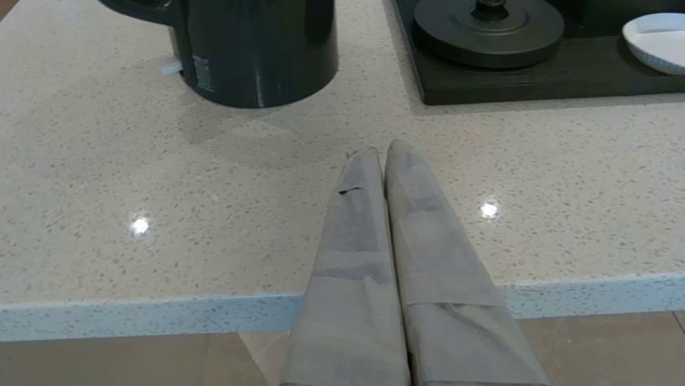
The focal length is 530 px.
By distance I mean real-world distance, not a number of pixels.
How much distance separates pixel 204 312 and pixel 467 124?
0.247 m

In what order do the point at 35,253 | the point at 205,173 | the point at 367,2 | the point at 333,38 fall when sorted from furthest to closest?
the point at 367,2, the point at 333,38, the point at 205,173, the point at 35,253

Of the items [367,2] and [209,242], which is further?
[367,2]

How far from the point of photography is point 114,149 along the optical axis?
15.99 inches

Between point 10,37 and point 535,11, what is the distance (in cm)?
52.7

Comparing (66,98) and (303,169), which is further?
(66,98)

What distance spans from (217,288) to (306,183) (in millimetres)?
103

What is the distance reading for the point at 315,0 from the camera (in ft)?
1.288

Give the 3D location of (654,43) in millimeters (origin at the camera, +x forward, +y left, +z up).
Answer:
(486, -284, 136)

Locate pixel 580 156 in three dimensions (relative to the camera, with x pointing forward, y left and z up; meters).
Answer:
(0.397, -0.177, 0.027)

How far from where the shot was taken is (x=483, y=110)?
439 millimetres

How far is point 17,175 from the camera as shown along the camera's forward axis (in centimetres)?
38.6

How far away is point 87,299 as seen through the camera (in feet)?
1.015

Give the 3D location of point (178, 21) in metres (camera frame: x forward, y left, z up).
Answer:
(0.382, 0.120, 0.124)

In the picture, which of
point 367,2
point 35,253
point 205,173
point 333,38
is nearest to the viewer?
point 35,253

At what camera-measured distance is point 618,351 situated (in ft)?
3.951

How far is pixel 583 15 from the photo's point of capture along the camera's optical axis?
50.4 cm

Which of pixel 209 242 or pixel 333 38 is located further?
pixel 333 38

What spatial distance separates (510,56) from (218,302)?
0.319 metres

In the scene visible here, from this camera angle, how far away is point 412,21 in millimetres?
510

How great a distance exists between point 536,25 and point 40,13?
20.37 inches

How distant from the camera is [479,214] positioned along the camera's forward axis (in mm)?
356

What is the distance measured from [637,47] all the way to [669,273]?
0.776 ft
